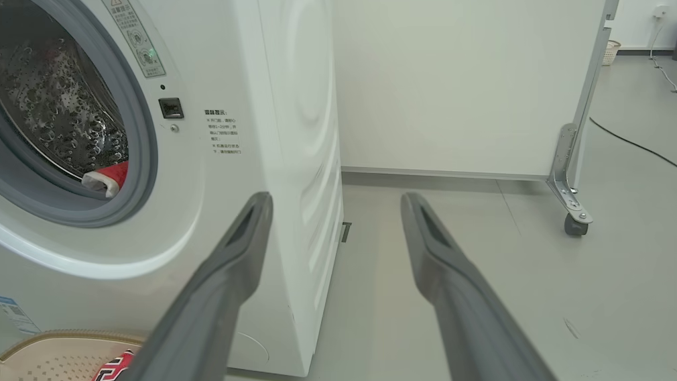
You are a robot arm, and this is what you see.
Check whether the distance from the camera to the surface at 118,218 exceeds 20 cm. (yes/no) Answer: Yes.
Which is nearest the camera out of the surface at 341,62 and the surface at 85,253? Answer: surface at 85,253
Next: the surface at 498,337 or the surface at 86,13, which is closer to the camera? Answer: surface at 498,337
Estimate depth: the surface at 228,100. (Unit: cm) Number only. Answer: 29.5
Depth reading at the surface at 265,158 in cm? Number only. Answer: 32.4
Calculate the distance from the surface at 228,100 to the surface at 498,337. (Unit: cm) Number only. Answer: 28.9
